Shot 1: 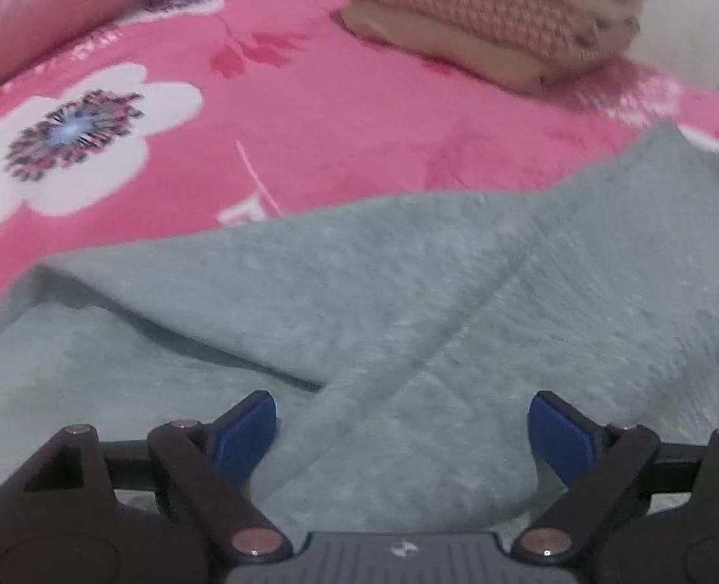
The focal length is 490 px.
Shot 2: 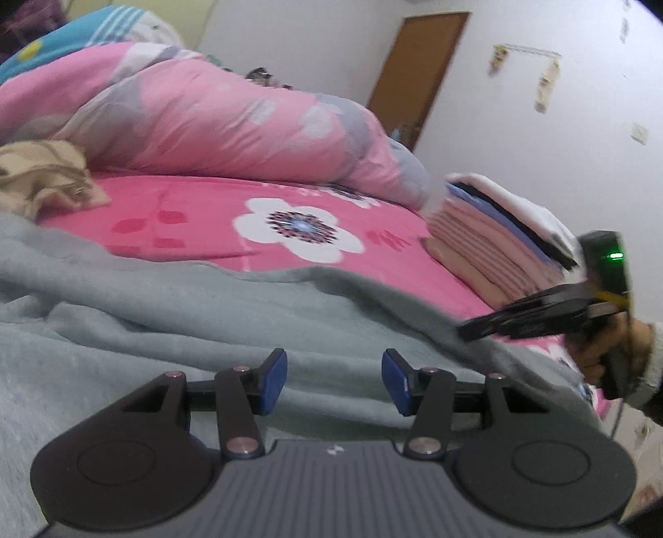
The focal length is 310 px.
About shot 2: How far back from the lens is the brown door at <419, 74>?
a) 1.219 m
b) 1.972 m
b

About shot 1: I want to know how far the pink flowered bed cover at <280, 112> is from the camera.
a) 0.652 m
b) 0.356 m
b

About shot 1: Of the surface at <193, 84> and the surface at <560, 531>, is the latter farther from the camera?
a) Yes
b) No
b

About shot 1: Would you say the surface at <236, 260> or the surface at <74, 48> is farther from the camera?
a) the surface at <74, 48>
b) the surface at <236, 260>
a

